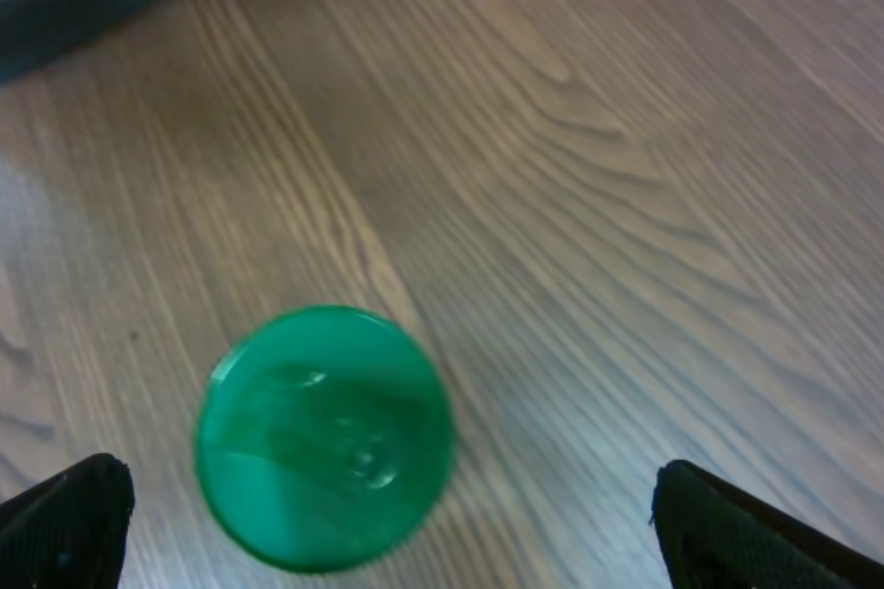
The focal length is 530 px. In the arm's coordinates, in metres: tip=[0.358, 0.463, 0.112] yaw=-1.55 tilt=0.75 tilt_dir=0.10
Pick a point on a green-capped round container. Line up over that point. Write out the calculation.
Green-capped round container: at (326, 431)
Where the gripper would land: (411, 482)
Error right in the picture: about -0.021 m
Error up in the picture: about 0.012 m
Picture right, in the arm's axes = (cos(yaw), sin(yaw)) = (cos(-1.55), sin(-1.55)) = (0.021, -1.000)
Picture up, in the arm's axes = (-sin(yaw), cos(yaw)) = (1.000, 0.021)
Move = error right * picture right + error up * picture up = -0.021 * (0.021, -1.000) + 0.012 * (1.000, 0.021) = (0.012, 0.021) m
Goal = tip + move = (0.358, 0.463) + (0.012, 0.021) = (0.370, 0.484) m
Length of the move = sqrt(0.012^2 + 0.021^2) = 0.024 m
Lined up already (within 0.02 m)? 0.024 >= 0.02, so no
